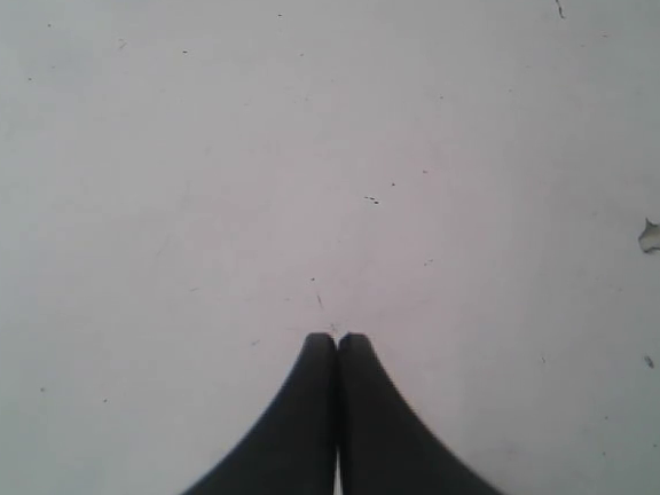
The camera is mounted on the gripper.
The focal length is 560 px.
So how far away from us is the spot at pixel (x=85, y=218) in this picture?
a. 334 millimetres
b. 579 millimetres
a
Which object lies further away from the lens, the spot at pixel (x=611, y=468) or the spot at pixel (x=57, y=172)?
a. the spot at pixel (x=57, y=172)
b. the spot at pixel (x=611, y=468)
a
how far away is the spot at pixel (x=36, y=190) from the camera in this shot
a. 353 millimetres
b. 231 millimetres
a
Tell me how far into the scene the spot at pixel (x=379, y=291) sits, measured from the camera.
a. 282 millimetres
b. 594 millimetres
a
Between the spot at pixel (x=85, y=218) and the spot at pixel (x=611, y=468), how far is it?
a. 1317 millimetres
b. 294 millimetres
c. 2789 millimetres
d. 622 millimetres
b
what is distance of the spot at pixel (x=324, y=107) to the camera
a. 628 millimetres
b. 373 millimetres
b
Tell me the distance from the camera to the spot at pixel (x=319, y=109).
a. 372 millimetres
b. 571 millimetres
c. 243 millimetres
a
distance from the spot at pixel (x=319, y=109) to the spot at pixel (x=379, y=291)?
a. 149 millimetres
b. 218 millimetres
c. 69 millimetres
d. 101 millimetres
a
